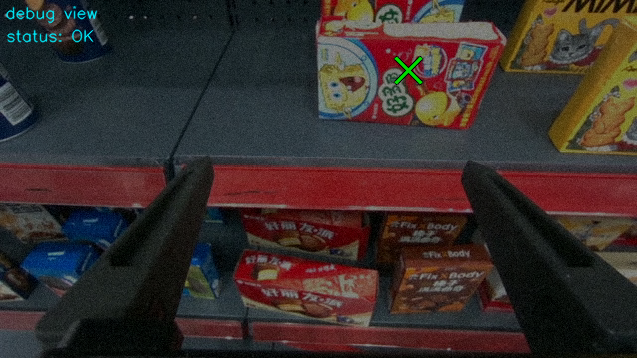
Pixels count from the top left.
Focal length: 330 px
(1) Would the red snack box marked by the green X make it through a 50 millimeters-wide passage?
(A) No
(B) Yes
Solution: A
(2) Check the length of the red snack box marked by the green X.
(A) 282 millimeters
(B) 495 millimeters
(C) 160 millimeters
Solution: C
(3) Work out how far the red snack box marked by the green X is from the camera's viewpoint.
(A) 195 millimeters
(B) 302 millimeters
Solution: B
